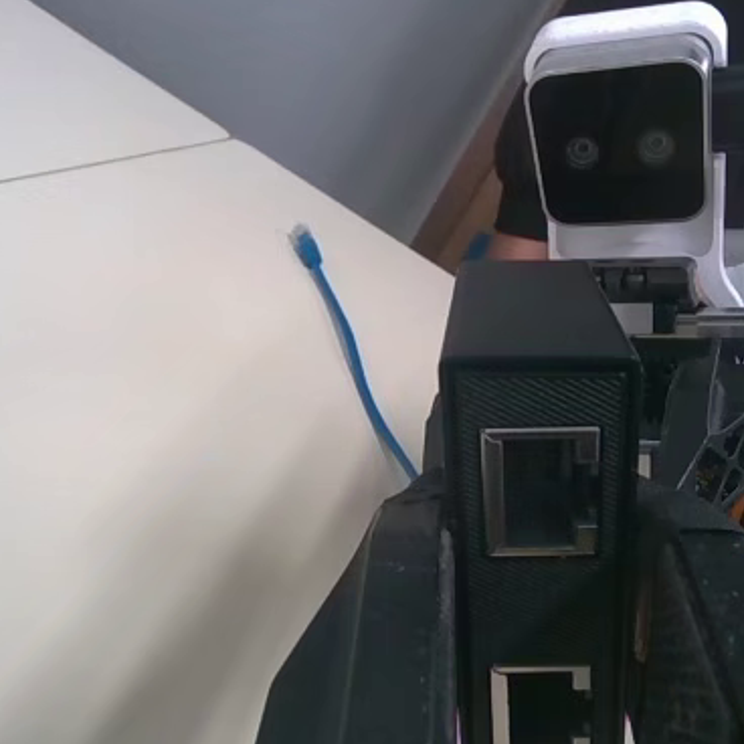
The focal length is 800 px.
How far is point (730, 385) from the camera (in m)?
0.17
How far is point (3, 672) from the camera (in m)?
0.20
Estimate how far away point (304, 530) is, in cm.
31.8
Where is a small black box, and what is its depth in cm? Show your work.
Pixel: (540, 532)
Endpoints: (451, 532), (633, 532)
Size in pixels = 633 - 451 = 182 px
True size ≈ 1.9 cm
Depth = focal length · true size / size in pixels = 800 · 1.9 / 182 = 8.4 cm
